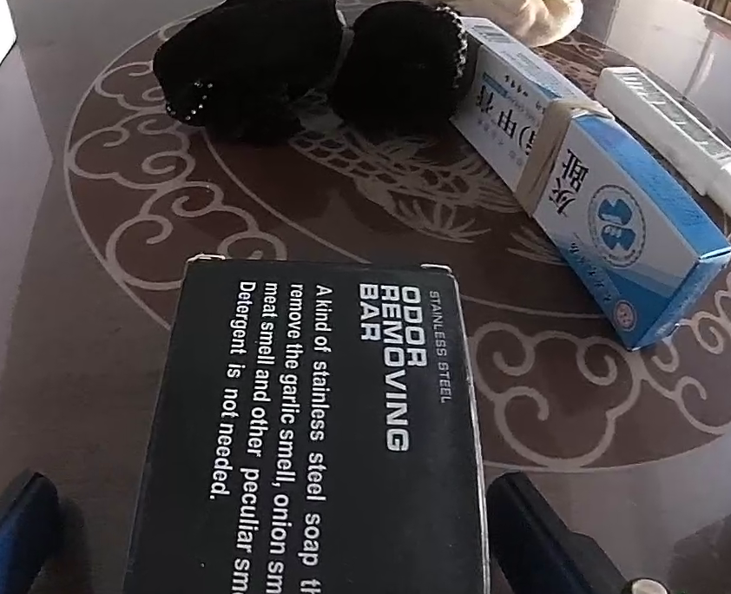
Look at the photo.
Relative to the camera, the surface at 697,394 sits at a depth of 131 mm.
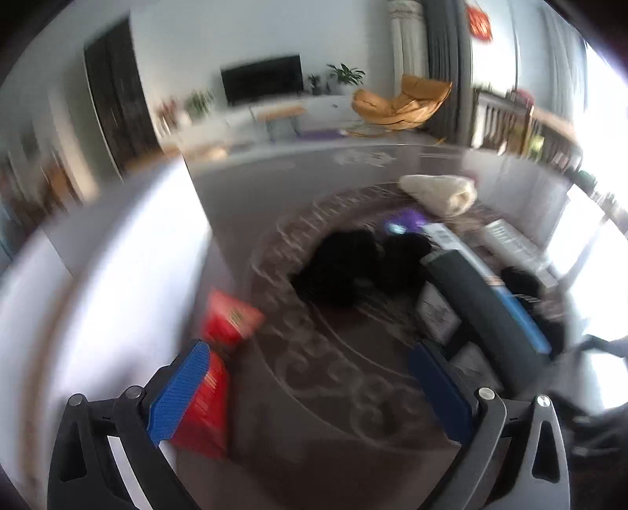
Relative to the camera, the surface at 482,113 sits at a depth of 1443 mm.
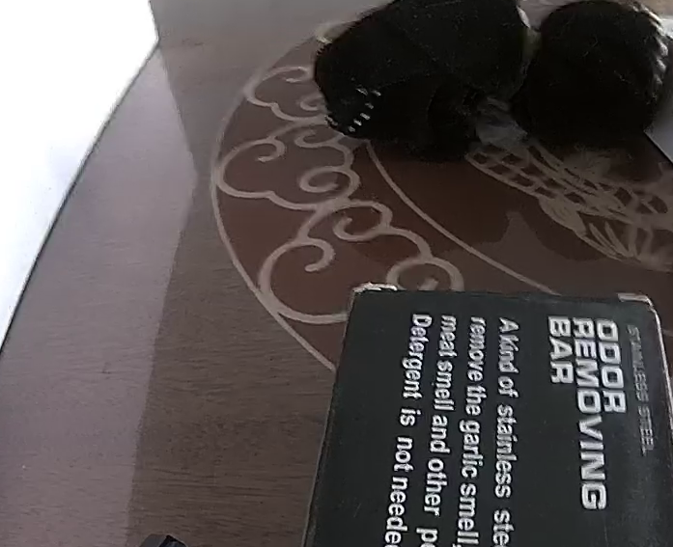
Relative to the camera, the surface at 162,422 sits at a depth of 128 mm.
